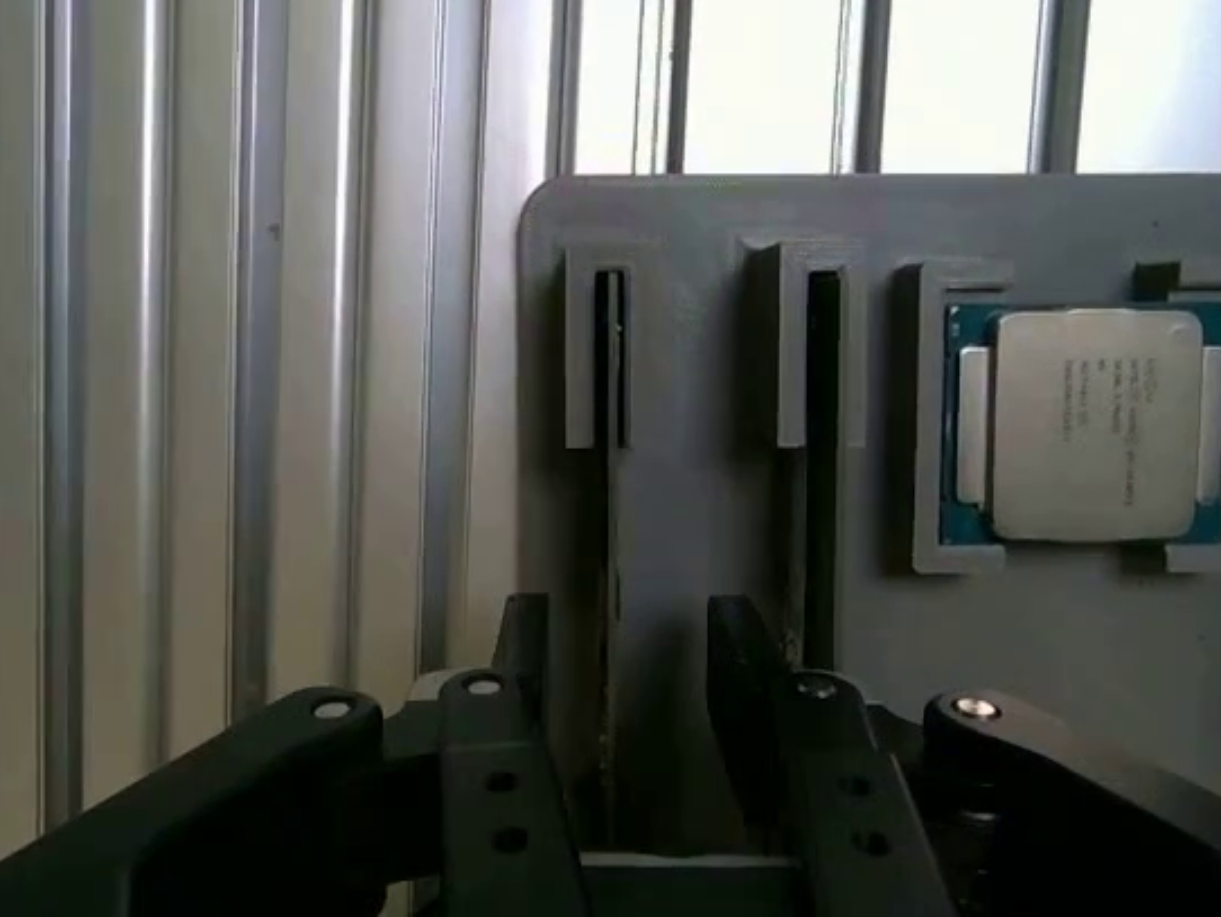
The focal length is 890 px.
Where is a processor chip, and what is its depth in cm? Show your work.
Location: (1095, 386)
Edge pixels: (1094, 538), (1098, 308)
Size in the image = √((1098 - 1094)² + (538 - 308)²) = 230 px
True size ≈ 4.2 cm
Depth = focal length · true size / size in the image = 890 · 4.2 / 230 = 16.3 cm
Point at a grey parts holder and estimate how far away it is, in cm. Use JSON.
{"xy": [760, 467], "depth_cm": 17.3}
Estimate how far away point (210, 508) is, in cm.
18.4
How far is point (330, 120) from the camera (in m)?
0.18
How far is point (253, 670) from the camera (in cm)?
18.7
